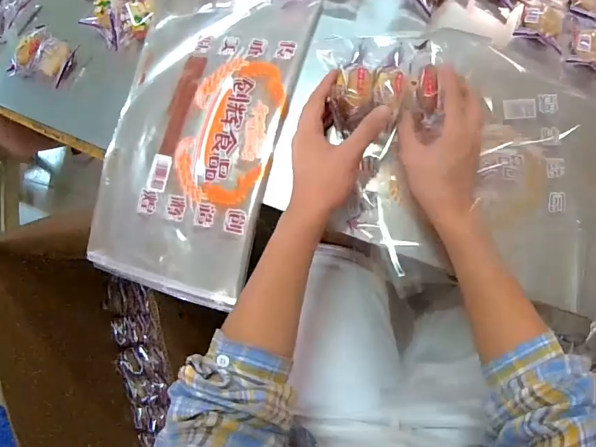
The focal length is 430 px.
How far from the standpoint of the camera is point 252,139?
50.2cm

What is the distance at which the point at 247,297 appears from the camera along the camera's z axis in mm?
378

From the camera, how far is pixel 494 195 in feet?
1.539

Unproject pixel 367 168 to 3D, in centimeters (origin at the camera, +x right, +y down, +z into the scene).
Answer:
(7.7, -6.1, 47.4)

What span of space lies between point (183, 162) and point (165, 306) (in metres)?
0.535

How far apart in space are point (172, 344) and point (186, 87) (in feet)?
2.025

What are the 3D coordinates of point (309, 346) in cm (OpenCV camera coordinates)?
(1.1, 15.6, 53.9)

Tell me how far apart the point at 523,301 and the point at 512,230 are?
12.6 centimetres

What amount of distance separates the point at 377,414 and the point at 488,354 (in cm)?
17.5

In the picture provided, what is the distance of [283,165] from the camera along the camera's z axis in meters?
0.511

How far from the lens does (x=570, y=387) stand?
0.288m

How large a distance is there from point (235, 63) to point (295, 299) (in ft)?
1.038

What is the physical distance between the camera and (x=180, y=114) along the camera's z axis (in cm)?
52.8

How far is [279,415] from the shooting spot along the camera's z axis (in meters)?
0.341

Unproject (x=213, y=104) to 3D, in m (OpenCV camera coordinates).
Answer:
(-0.111, -0.145, 0.522)

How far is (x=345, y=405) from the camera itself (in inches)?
19.19

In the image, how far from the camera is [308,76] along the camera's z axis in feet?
1.675
